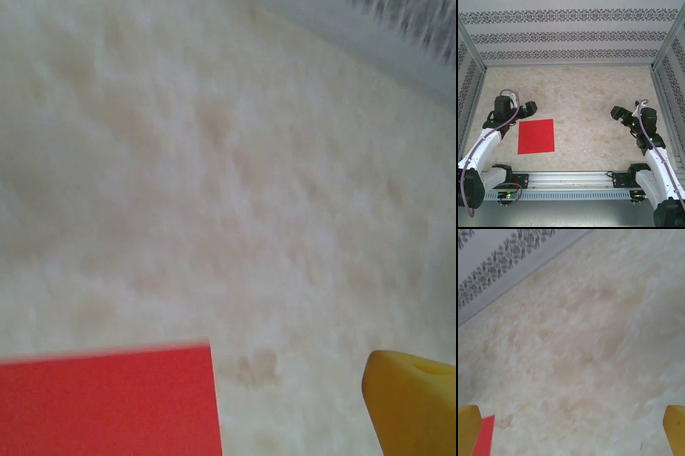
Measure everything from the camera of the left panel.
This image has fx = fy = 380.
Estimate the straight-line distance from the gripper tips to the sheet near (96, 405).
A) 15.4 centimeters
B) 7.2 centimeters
A
